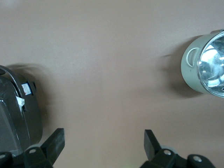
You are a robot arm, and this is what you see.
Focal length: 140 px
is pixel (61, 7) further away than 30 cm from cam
yes
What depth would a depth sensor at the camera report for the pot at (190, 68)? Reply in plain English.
51.6 cm, roughly.
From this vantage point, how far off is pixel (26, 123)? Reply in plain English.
47.8 cm from the camera.
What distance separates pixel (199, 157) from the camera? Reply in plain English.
It's roughly 9.6 cm from the lens.
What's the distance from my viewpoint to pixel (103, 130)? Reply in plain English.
It's about 64.6 cm away.
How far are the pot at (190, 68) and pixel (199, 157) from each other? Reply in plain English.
49.6 cm or so.
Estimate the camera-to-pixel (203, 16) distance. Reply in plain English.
57.6 cm or so.
